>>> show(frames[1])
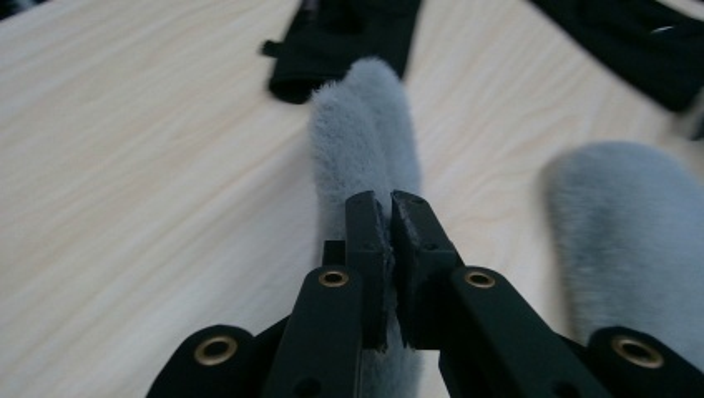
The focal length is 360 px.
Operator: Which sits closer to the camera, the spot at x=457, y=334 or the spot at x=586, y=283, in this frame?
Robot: the spot at x=457, y=334
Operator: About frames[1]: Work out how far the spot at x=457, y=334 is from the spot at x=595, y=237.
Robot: 15.5 centimeters
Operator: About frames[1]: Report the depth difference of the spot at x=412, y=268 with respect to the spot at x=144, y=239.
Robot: -11.0 centimeters
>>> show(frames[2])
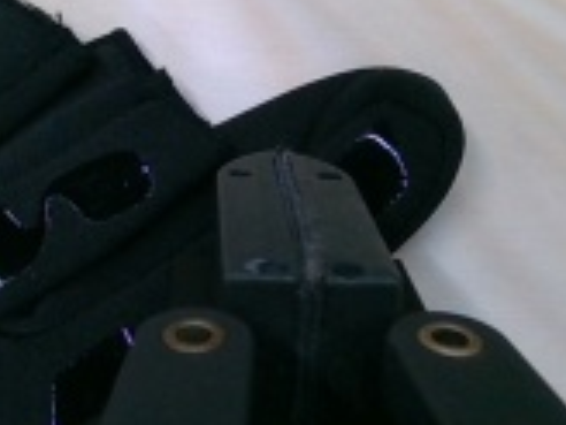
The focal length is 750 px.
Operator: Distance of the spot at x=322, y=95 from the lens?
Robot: 11.4 centimeters
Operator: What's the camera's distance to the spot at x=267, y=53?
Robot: 13.7 centimeters
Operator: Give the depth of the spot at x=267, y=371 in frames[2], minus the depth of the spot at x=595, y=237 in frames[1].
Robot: -10.9 centimeters
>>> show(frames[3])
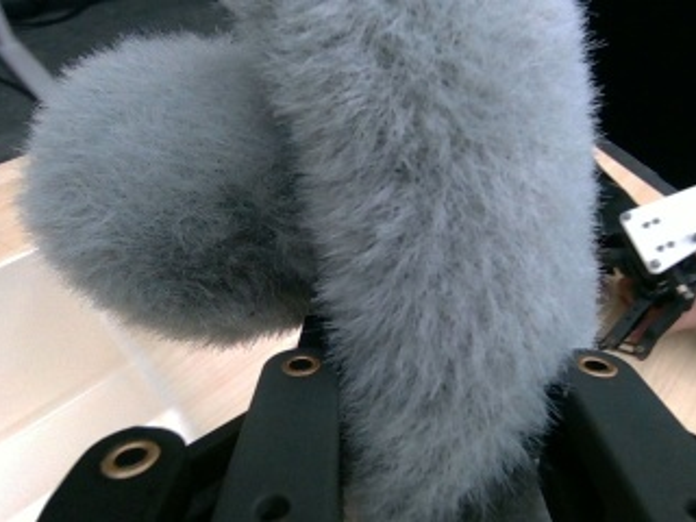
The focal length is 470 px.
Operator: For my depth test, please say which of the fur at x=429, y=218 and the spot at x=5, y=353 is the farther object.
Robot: the spot at x=5, y=353
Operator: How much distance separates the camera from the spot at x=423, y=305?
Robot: 6.6 centimeters
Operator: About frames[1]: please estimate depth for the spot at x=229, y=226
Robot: 19.8 centimeters
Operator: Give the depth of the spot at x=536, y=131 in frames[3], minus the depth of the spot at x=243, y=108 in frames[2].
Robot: -5.7 centimeters
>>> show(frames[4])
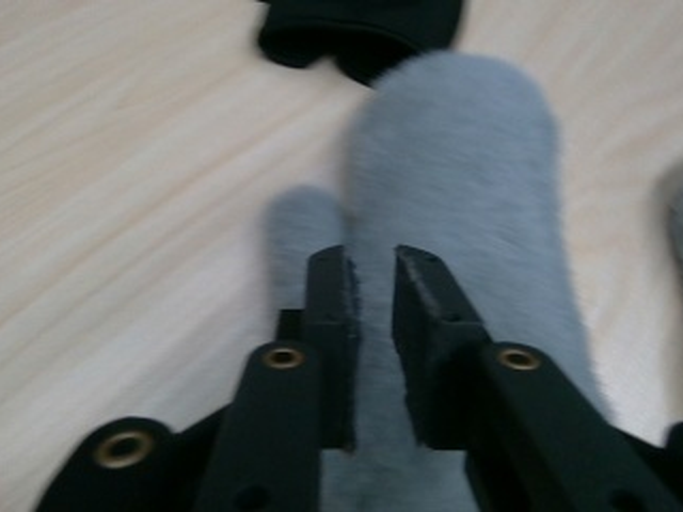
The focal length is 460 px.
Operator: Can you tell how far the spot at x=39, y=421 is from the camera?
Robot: 13.6 centimeters
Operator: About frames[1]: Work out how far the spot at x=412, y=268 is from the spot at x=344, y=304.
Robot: 2.2 centimeters
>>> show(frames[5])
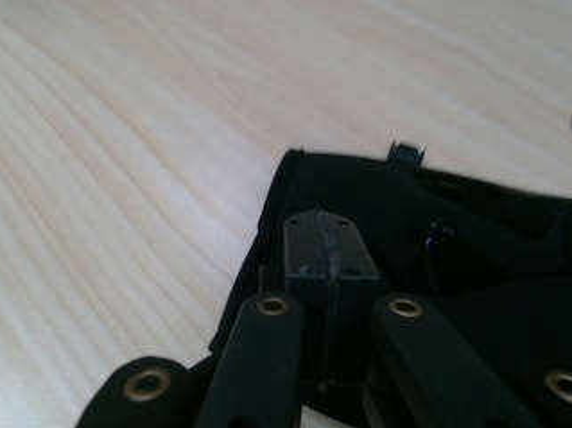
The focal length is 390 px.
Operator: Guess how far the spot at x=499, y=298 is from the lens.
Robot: 10.3 centimeters
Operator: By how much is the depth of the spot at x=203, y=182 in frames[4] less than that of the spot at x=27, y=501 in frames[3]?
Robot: 11.2 centimeters
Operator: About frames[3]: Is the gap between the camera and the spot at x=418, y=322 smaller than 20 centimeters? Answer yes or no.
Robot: yes
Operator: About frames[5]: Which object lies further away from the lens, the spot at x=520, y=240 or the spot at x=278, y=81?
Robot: the spot at x=278, y=81
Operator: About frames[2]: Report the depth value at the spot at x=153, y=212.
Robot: 10.1 centimeters
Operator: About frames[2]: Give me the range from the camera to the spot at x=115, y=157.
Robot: 10.5 centimeters
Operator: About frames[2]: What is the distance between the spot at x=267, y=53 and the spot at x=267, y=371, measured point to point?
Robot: 7.6 centimeters
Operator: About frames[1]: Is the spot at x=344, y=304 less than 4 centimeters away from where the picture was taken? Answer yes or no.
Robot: no
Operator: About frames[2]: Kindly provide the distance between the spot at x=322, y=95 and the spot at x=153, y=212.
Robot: 3.2 centimeters
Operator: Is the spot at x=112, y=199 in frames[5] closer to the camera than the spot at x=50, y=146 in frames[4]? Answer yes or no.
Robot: yes
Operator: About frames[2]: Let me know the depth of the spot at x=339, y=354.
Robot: 7.6 centimeters
